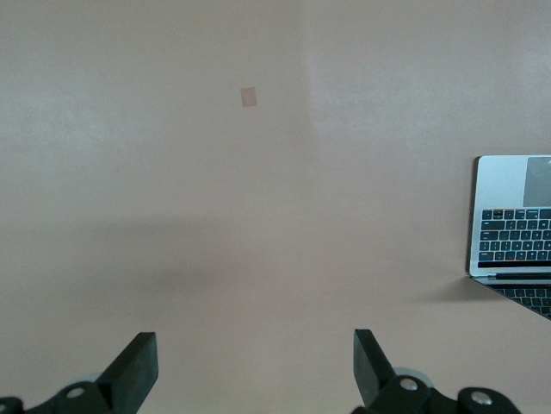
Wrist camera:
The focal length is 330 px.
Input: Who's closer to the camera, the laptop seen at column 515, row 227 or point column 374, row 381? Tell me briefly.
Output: Looks like point column 374, row 381.
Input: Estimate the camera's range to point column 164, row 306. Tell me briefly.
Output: About 0.598 m from the camera.
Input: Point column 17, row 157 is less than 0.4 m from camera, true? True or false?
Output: False
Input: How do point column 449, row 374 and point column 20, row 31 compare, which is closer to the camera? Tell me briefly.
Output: Pretty sure it's point column 20, row 31.
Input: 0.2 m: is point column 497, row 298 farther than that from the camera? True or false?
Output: True
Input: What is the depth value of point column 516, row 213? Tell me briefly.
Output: Roughly 0.567 m from the viewpoint.
